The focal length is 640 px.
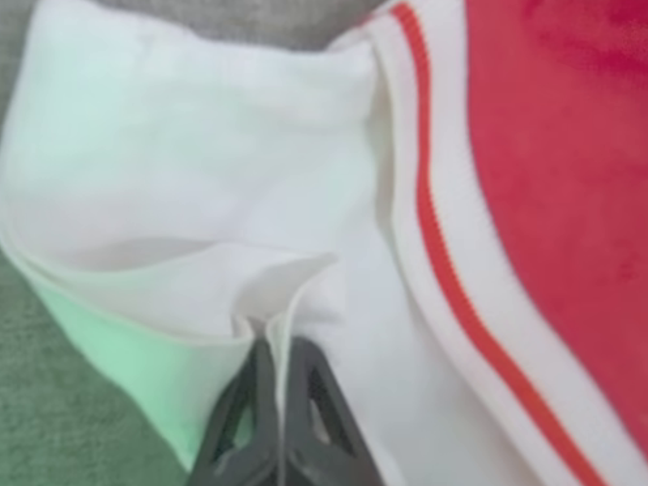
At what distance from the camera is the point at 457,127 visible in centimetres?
11.7

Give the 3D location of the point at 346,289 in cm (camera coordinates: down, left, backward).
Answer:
(0.8, -0.3, -10.9)

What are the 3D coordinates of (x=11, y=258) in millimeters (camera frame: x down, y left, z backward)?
(2, 43, -84)

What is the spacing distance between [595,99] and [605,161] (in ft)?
0.042

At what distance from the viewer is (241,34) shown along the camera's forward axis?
3.88 inches

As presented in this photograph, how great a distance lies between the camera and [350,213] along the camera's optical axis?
0.365 ft

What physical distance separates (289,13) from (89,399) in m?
0.066

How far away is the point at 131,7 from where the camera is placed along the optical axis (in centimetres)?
9.2

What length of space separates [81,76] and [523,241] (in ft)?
0.282

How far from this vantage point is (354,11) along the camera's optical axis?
0.351 feet

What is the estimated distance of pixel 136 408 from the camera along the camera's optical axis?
0.298 ft

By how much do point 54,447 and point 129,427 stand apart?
0.011 metres

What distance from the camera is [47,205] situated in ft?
0.283

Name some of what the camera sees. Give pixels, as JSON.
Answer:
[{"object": "white sleeve", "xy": [154, 149]}]

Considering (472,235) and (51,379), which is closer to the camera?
(51,379)

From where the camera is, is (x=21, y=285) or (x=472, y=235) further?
(x=472, y=235)

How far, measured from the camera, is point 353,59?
0.342ft
